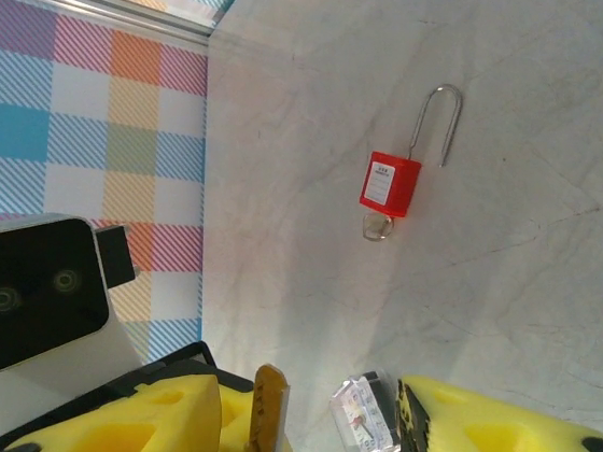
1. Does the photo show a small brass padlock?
no
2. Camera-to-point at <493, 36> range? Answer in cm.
roughly 28.2 centimetres
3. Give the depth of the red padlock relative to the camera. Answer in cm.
roughly 32.6 centimetres
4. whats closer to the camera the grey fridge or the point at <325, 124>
I don't see the grey fridge anywhere in the frame.
